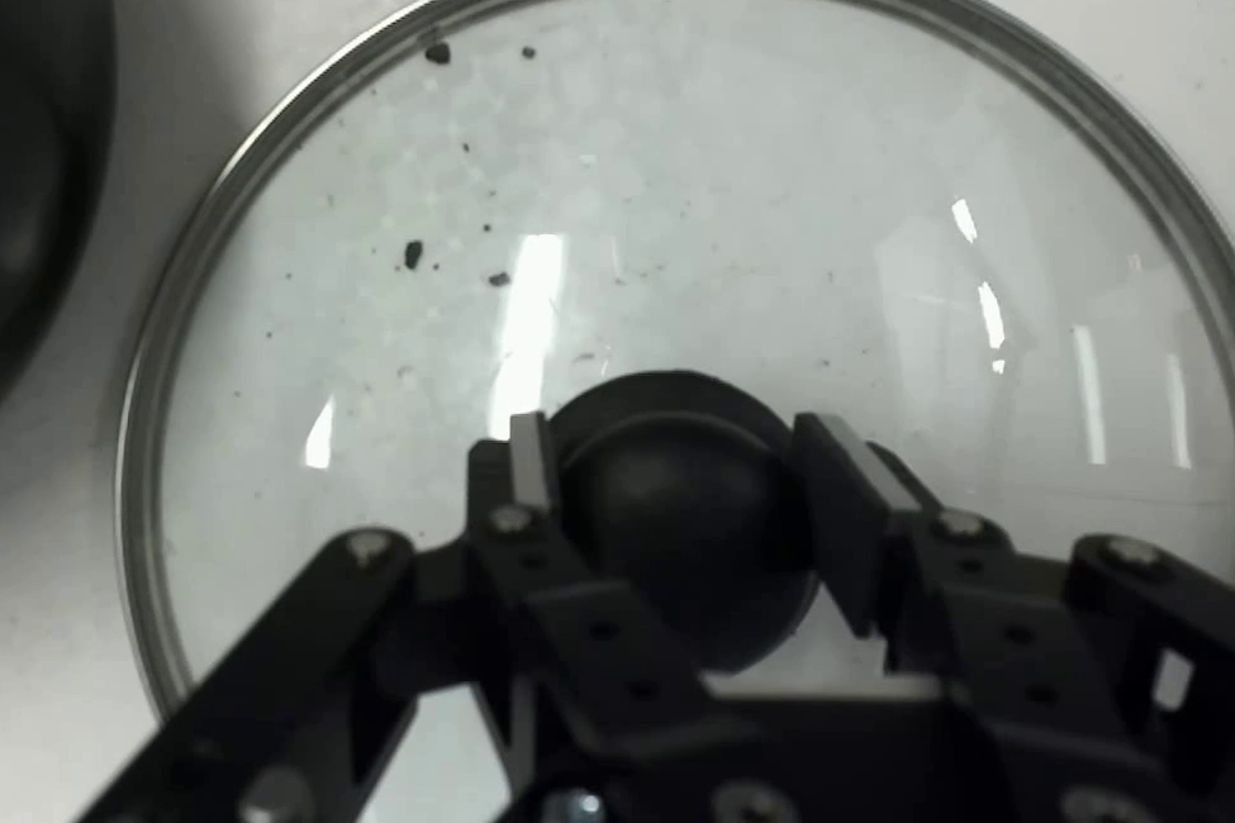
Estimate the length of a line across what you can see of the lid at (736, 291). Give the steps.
Actual span ≈ 24.0 cm
Edges: (141, 347), (1227, 246)
Apparent span = √((1227 - 141)² + (347 - 246)²) = 1091 px
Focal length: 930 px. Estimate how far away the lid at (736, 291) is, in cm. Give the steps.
Depth = focal length · actual span / apparent span = 930 · 24.0 / 1091 = 20.5 cm
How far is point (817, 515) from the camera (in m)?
0.159
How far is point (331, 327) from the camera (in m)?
0.222
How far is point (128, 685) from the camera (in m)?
0.233
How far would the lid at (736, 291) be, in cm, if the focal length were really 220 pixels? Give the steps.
Depth = focal length · actual span / apparent span = 220 · 24.0 / 1091 = 4.8 cm
